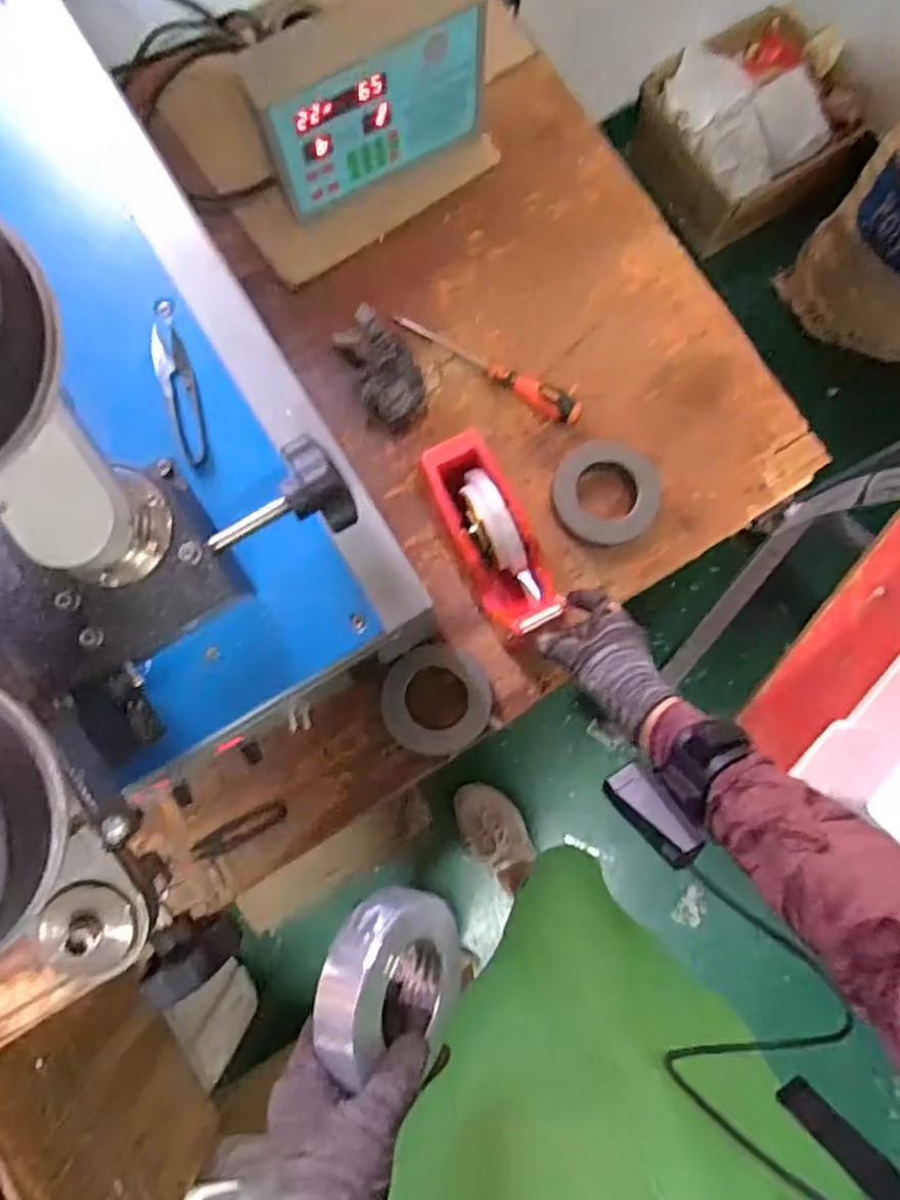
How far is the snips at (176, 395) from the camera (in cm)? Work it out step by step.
Edge pixels: (153, 307), (205, 469)
True span parallel to the image plane ≈ 12.0 cm
Apparent span = sqrt((205 - 153)^2 + (469 - 307)^2) = 170 px
Focal length ≈ 660 px
Distance from the camera = focal length * true span / apparent span = 660 * 12.0 / 170 = 46.6 cm
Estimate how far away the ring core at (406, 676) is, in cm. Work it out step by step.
Edge pixels: (437, 642), (437, 758)
True span parallel to the image plane ≈ 11.3 cm
Apparent span = 758 - 642 = 116 px
Distance from the camera = focal length * true span / apparent span = 660 * 11.3 / 116 = 64.3 cm
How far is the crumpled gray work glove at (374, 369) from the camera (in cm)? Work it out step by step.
Edge pixels: (356, 310), (413, 424)
True span parallel to the image plane ≈ 12.9 cm
Apparent span = sqrt((413 - 356)^2 + (424 - 310)^2) = 127 px
Distance from the camera = focal length * true span / apparent span = 660 * 12.9 / 127 = 67.0 cm
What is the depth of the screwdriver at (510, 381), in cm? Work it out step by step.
Edge pixels: (394, 323), (581, 409)
True span parallel to the image plane ≈ 21.4 cm
Apparent span = sqrt((581 - 394)^2 + (409 - 323)^2) = 206 px
Distance from the camera = focal length * true span / apparent span = 660 * 21.4 / 206 = 68.6 cm
